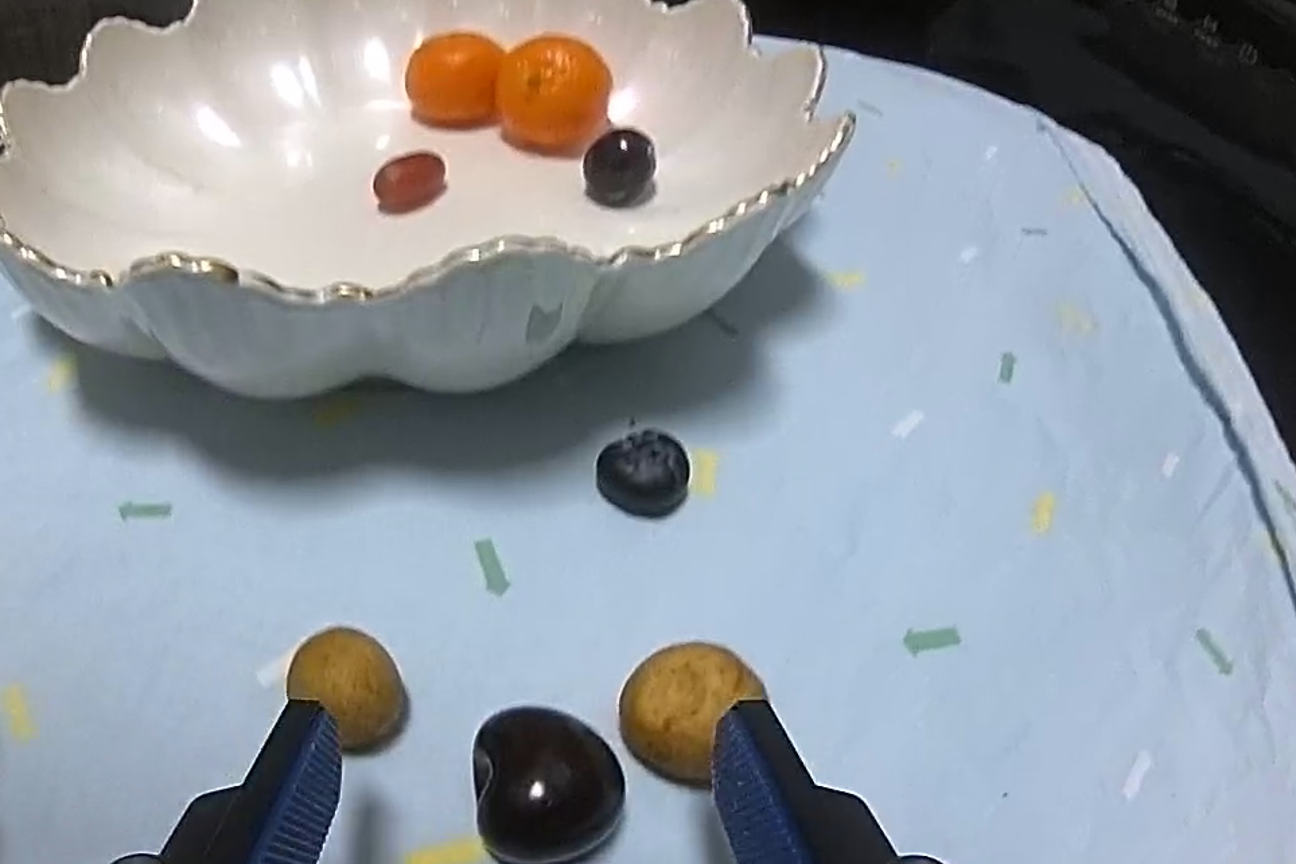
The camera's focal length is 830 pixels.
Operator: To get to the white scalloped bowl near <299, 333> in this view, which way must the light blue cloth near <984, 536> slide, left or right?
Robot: left
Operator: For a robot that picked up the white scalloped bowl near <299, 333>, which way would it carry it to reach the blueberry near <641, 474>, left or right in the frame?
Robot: right
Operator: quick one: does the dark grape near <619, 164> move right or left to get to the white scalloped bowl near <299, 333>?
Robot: left
